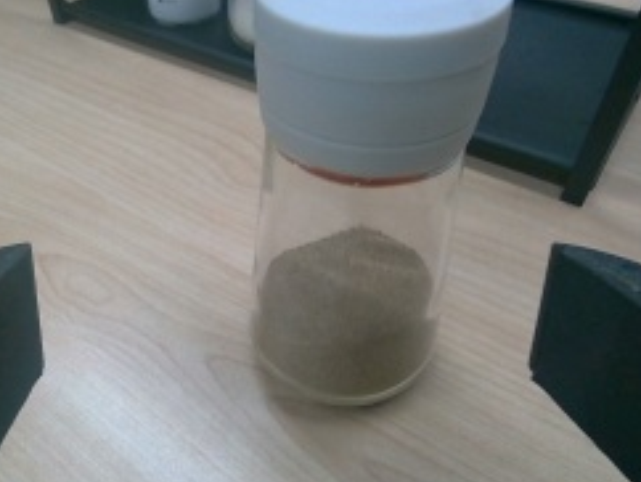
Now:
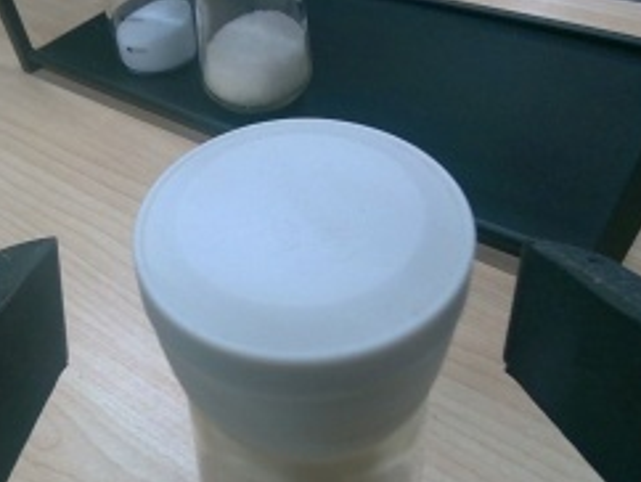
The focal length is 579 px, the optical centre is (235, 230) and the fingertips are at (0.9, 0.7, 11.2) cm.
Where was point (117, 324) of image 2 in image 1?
[157, 212]
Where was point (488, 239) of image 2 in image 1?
[484, 150]
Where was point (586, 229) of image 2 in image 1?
[568, 145]
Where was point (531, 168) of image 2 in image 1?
[520, 99]
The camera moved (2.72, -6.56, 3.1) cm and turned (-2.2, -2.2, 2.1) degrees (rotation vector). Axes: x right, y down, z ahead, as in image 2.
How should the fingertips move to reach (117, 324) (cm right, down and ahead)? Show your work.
Same point in image 1: (157, 212)
Lens distortion: small
Corrected for the turn = (157, 212) rotated by (2.2, 2.2, -2.1) degrees = (178, 192)
Parallax in y = 192 - 324 = -132 px
Pixels from centre = 192 - 230 = -38 px
Depth = (focal length * move down - pixels from centre * move ahead) / parallax = (579 * (-6.56) - (-38) * 3.1) / (-132) = (-3798.24 - (-117.8)) / (-132) = -3680.44 / (-132) = 27.9 cm
Right of the camera = (x - centre x) * depth / focal length = (117 - 235) * 27.9 / 579 = -5.7 cm
Down from the camera = (y - centre y) * depth / focal length = (324 - 230) * 27.9 / 579 = 4.5 cm
From the fingertips = (right, down, depth) - fingertips = (-5.7, 4.5, 27.9) - (0.9, 0.7, 11.2) = (-6.6, 3.8, 16.7) cm
Between the fingers? no
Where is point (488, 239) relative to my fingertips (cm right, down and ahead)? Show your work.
Same point in image 1: (484, 150)
Lens distortion: small
Corrected for the turn = (484, 150) rotated by (2.2, 2.2, -2.1) degrees = (509, 116)
Parallax in y = 116 - 239 = -123 px
Pixels from centre = 116 - 230 = -114 px
Depth = (focal length * move down - pixels from centre * move ahead) / parallax = (579 * (-6.56) - (-114) * 3.1) / (-123) = (-3798.24 - (-353.4)) / (-123) = -3444.84 / (-123) = 28.0 cm
Right of the camera = (x - centre x) * depth / focal length = (488 - 235) * 28.0 / 579 = 12.2 cm
Down from the camera = (y - centre y) * depth / focal length = (239 - 230) * 28.0 / 579 = 0.4 cm
From the fingertips = (right, down, depth) - fingertips = (12.2, 0.4, 28.0) - (0.9, 0.7, 11.2) = (11.3, -0.3, 16.8) cm
Between the fingers? no
